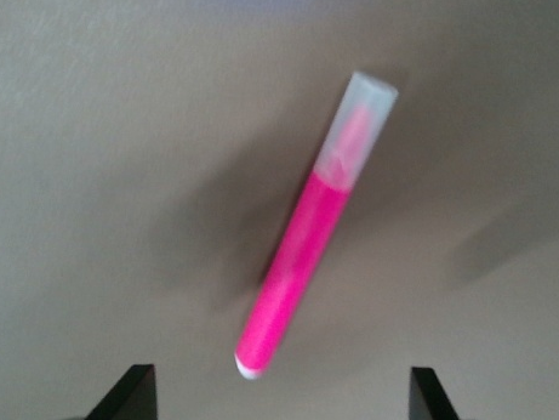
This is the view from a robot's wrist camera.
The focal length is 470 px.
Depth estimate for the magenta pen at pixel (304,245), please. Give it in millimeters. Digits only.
176
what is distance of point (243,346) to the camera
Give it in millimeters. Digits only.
203
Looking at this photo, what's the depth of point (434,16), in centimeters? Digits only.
14.2
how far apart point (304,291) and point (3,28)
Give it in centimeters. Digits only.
13.6
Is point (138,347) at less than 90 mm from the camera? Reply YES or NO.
NO
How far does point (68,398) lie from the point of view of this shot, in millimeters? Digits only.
224
